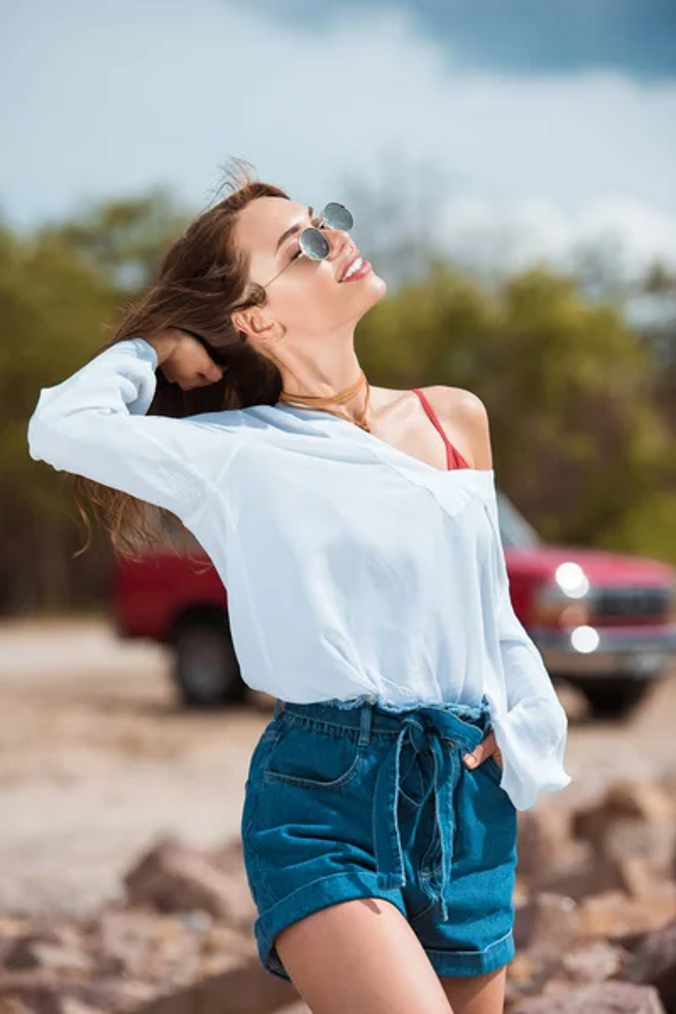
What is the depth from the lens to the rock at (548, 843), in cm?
630.9
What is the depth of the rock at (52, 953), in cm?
518.8
